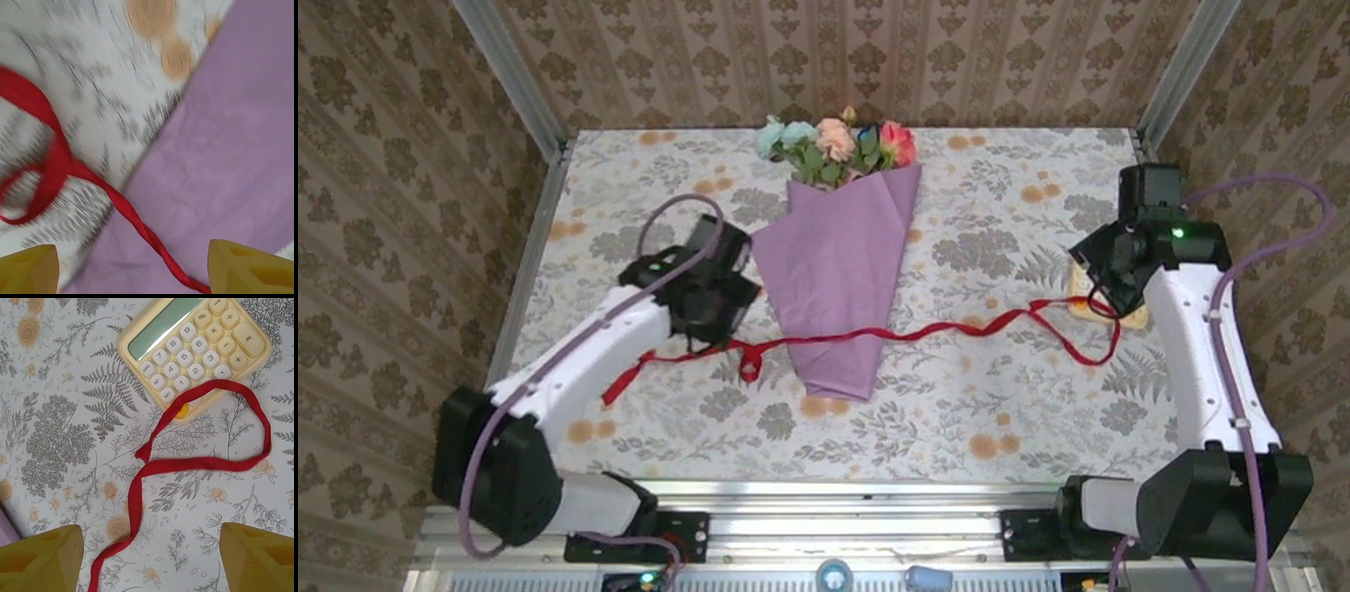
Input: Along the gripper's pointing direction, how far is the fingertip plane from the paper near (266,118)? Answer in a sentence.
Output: For the fingertips to be even with the paper near (266,118), the arm must advance 16.8 centimetres.
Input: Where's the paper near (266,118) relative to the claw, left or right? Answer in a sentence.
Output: The side of the gripper that the paper near (266,118) is on is the right.
